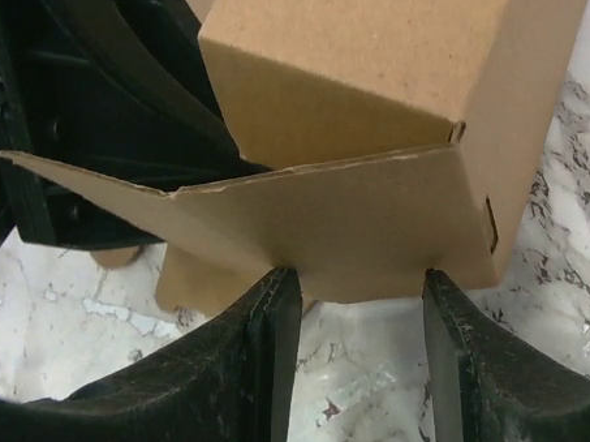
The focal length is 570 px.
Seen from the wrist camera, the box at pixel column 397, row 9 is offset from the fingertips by 9 mm right.
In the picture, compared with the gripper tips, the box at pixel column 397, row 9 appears higher.
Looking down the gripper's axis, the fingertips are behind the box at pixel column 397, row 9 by 14 mm.
